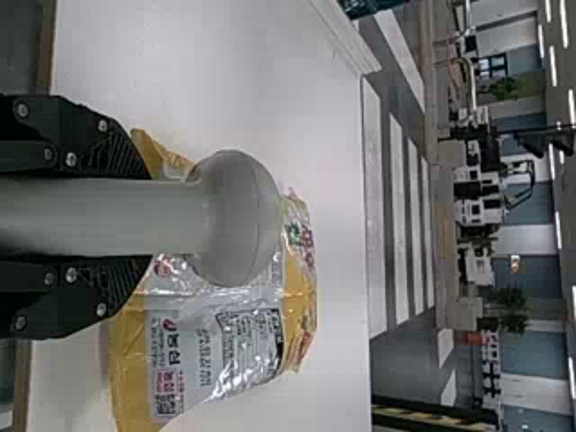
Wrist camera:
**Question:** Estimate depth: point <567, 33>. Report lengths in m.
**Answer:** 8.776 meters

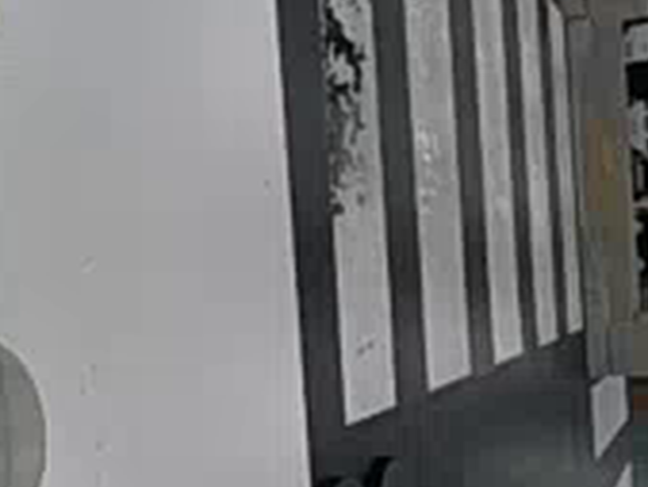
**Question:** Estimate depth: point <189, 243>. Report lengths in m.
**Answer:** 0.467 meters

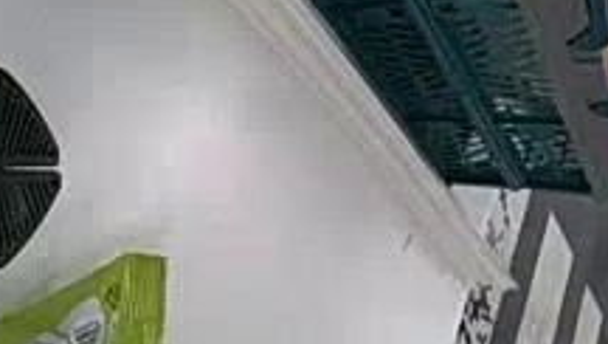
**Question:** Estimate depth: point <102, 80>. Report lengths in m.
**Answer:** 0.265 meters

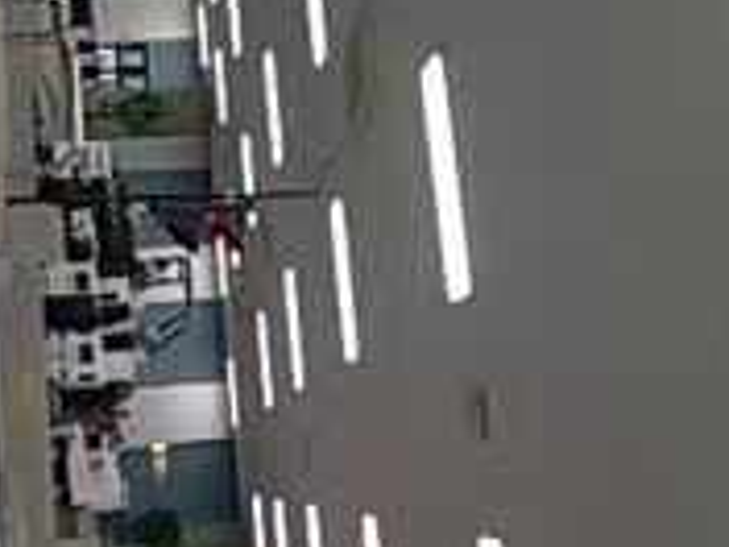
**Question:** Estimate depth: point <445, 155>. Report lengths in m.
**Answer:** 4.688 meters

